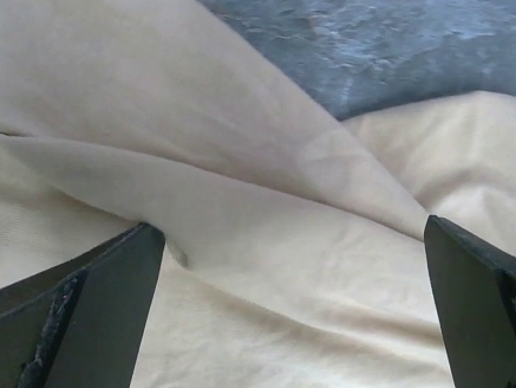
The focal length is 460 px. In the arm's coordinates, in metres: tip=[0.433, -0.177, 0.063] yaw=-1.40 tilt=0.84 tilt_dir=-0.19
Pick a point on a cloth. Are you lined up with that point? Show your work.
Cloth: pixel (86, 105)
Spot straight below the gripper: (257, 210)
Gap right in the image ~ -0.061 m
Gap up in the image ~ 0.042 m
Image right, in the arm's axes = (cos(yaw), sin(yaw)) = (cos(-1.40), sin(-1.40)) = (0.170, -0.985)
Image up, in the arm's axes = (-sin(yaw), cos(yaw)) = (0.985, 0.170)
Move = gap right * image right + gap up * image up = -0.061 * (0.170, -0.985) + 0.042 * (0.985, 0.170) = (0.031, 0.067) m
Target = tip + move = (0.433, -0.177) + (0.031, 0.067) = (0.464, -0.110) m
Distance to move = sqrt(0.031**2 + 0.067**2) = 0.074 m
Lined up (within 0.02 m)? 0.074 >= 0.02, so no
